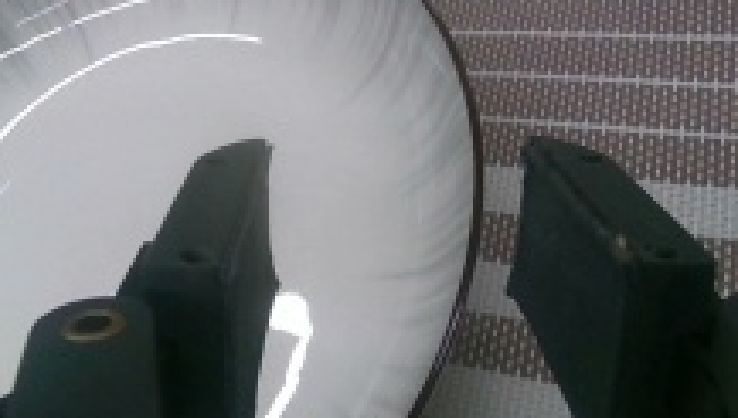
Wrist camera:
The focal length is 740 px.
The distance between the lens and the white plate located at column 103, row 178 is 8.1 inches.
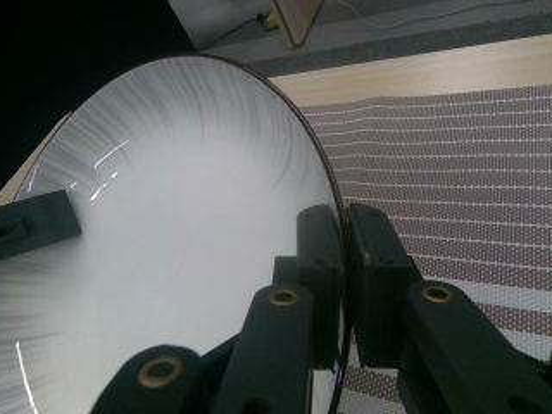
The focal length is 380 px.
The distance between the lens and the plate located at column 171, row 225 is 7.1 inches.
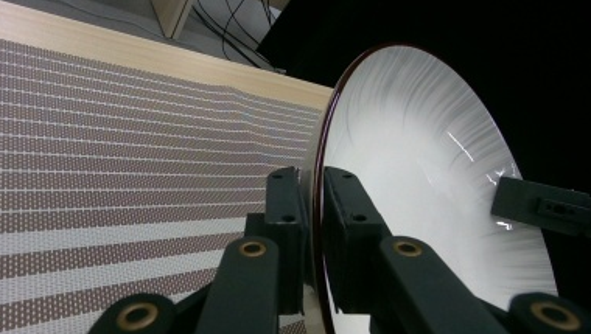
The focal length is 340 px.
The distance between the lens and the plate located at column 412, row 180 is 7.1 inches.
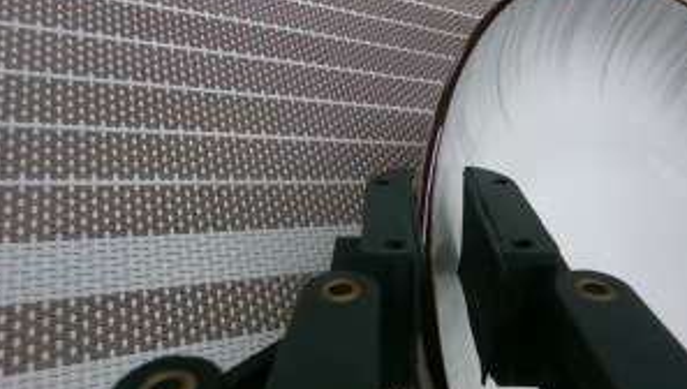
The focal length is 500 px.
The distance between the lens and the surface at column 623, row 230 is 6.7 inches.
